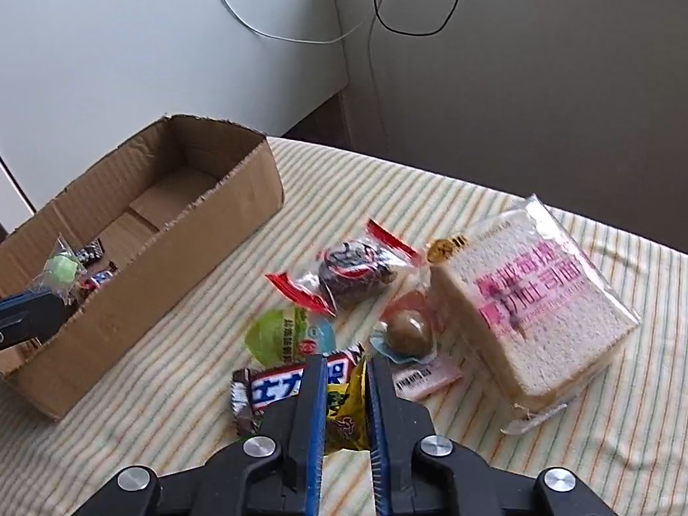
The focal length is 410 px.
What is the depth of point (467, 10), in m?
0.527
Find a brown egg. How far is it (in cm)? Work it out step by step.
Location: (409, 332)
Endpoints: (385, 333), (432, 333)
Size in the image = 432 - 385 = 47 px
True size ≈ 2.7 cm
Distance = focal length · true size / size in the image = 410 · 2.7 / 47 = 23.6 cm
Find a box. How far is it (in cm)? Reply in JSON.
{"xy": [172, 201], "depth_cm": 35.8}
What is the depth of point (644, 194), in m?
0.546
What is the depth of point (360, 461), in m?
0.188
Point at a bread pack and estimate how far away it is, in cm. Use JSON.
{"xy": [511, 281], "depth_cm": 20.3}
